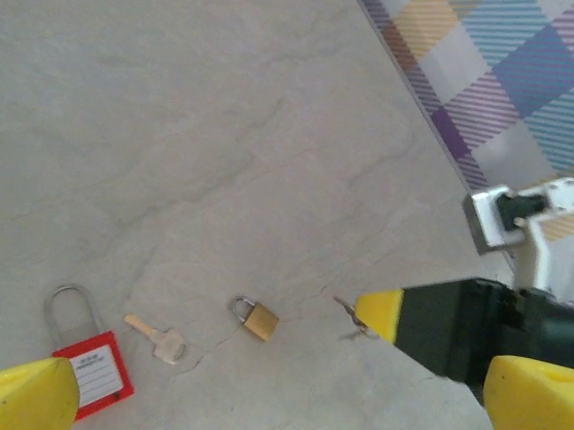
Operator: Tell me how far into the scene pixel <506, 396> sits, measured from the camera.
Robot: Approximately 8.6 centimetres.
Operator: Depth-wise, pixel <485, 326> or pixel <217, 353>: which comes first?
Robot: Pixel <485, 326> is closer.
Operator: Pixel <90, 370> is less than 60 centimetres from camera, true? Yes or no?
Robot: yes
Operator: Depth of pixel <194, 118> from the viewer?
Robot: 39.8 centimetres, roughly.
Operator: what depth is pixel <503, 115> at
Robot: 60.4 centimetres from the camera.
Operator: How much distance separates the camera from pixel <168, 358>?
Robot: 29.5 centimetres from the camera.
